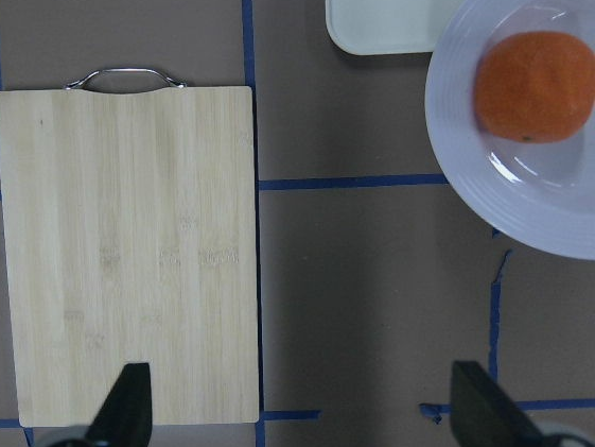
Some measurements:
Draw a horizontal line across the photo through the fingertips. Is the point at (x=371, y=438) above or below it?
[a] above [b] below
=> b
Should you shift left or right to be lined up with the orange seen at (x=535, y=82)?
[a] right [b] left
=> a
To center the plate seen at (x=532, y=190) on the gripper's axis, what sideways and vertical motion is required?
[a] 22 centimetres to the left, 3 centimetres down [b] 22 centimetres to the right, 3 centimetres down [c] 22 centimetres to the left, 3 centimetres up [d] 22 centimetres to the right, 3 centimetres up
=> d
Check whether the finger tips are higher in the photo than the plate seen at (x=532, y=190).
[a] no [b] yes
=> a
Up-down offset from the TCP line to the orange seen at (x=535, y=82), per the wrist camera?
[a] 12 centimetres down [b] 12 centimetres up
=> b
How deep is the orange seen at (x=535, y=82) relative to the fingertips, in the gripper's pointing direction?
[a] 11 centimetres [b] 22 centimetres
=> b
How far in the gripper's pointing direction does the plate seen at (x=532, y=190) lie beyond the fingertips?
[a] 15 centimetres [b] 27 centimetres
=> b
